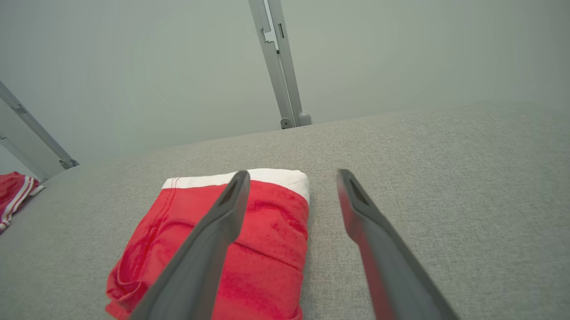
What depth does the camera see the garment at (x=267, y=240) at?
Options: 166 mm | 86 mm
166 mm
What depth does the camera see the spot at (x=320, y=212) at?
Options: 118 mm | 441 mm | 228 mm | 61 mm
228 mm
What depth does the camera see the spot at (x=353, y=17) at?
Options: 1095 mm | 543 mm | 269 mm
543 mm
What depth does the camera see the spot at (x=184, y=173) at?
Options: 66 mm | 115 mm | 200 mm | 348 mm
348 mm
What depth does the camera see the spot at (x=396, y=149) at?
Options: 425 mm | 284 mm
284 mm
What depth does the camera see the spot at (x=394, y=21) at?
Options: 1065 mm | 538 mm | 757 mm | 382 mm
538 mm
